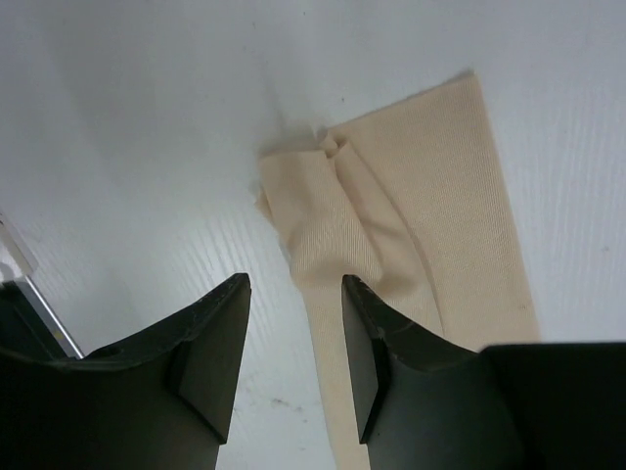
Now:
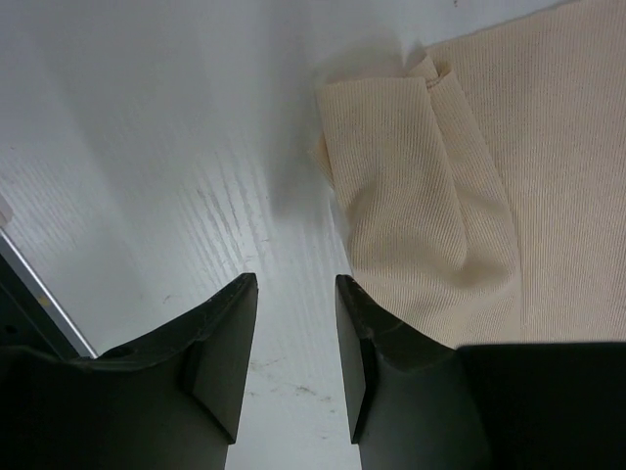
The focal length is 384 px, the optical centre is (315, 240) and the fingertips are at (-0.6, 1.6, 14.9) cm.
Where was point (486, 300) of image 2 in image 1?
[402, 305]
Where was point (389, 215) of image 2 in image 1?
[318, 246]
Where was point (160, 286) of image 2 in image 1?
[153, 316]
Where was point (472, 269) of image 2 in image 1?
[388, 282]
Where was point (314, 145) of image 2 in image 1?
[258, 200]
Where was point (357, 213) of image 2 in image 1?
[294, 245]
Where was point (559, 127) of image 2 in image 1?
[432, 174]
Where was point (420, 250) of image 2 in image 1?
[346, 270]
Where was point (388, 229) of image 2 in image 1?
[319, 255]
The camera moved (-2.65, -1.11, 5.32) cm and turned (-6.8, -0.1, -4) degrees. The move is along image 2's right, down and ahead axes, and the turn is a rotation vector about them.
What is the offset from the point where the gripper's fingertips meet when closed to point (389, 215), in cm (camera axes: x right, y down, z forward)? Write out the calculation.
Match in image 1: (318, 246)
Lens distortion: small
Corrected for the turn = (318, 246) rotated by (6.8, 0.1, 4) degrees = (320, 201)
Disparity in x = 320 - 389 = -69 px
Pixels from centre = 320 - 315 = 5 px
Depth = (focal length * move right - pixels from centre * move ahead) / disparity = (384 * (-2.65) - 5 * 5.32) / (-69) = (-1017.6 - 26.6) / (-69) = -1044.2 / (-69) = 15.1 cm
Right of the camera = (x - centre x) * depth / focal length = (389 - 315) * 15.1 / 384 = 2.9 cm
Down from the camera = (y - centre y) * depth / focal length = (215 - 240) * 15.1 / 384 = -1.0 cm
From the fingertips = (right, down, depth) - fingertips = (2.9, -1.0, 15.1) - (-0.6, 1.6, 14.9) = (3.5, -2.6, 0.2) cm
Between the fingers? no
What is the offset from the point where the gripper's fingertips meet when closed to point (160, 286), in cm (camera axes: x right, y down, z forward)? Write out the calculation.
Match in image 1: (153, 316)
Lens distortion: small
Corrected for the turn = (153, 316) rotated by (6.8, 0.1, 4) degrees = (153, 258)
Disparity in y = 258 - 286 = -28 px
Pixels from centre = 258 - 240 = 18 px
Depth = (focal length * move down - pixels from centre * move ahead) / disparity = (384 * (-1.11) - 18 * 5.32) / (-28) = (-426.24 - 95.76) / (-28) = -522 / (-28) = 18.6 cm
Right of the camera = (x - centre x) * depth / focal length = (160 - 315) * 18.6 / 384 = -7.5 cm
Down from the camera = (y - centre y) * depth / focal length = (286 - 240) * 18.6 / 384 = 2.2 cm
From the fingertips = (right, down, depth) - fingertips = (-7.5, 2.2, 18.6) - (-0.6, 1.6, 14.9) = (-6.9, 0.6, 3.7) cm
Between the fingers? no
